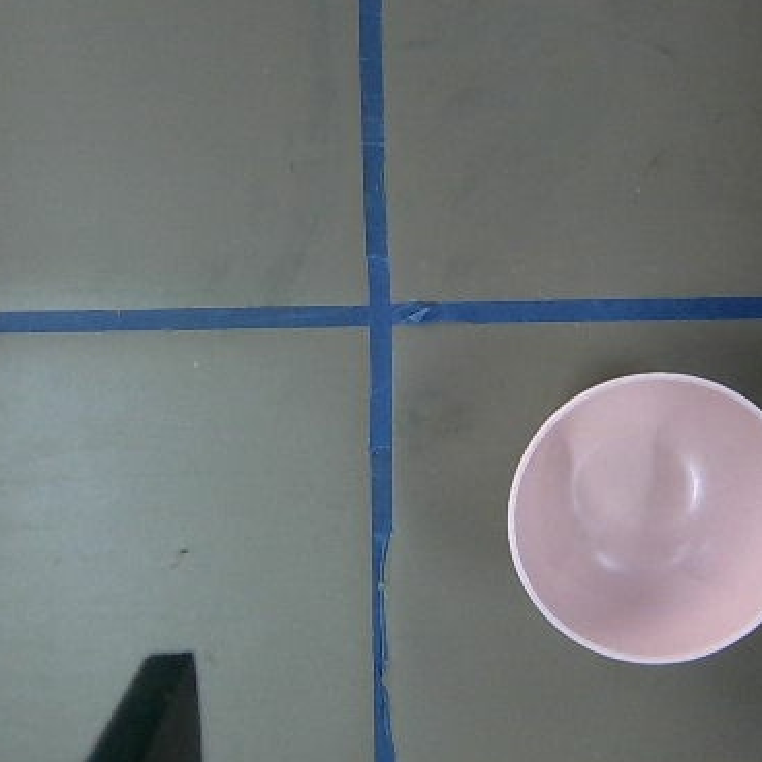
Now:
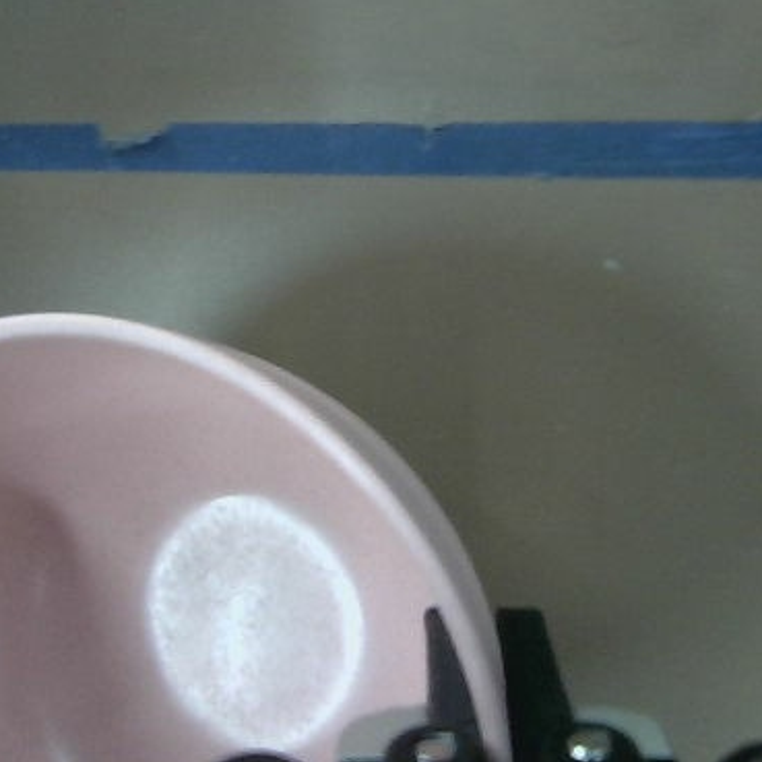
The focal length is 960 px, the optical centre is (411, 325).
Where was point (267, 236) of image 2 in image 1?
[47, 359]
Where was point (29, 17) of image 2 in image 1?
out of view
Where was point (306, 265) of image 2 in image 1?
[66, 371]
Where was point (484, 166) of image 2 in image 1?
[142, 326]
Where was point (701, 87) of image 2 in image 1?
[223, 295]
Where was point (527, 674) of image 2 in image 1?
on the gripper
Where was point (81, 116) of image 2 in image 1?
out of view
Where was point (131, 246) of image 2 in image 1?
out of view
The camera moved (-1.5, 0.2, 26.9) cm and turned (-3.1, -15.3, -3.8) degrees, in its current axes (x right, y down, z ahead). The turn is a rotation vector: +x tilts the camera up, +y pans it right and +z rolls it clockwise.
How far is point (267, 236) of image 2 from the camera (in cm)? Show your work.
Match in image 1: (47, 359)
Lens distortion: small
Corrected for the turn = (47, 359) rotated by (3.1, 15.3, 3.8) degrees = (319, 292)
Disparity in y = 292 - 236 = 56 px
Pixels from centre = 292 - 325 = -33 px
Depth = (focal length * move down - pixels from centre * move ahead) / disparity = (960 * 0.2 - (-33) * 26.9) / 56 = (192 - (-887.7)) / 56 = 1079.7 / 56 = 19.3 cm
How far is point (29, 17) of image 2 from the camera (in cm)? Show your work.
Match in image 1: out of view, so can't triangulate
Depth ≈ 19.8 cm
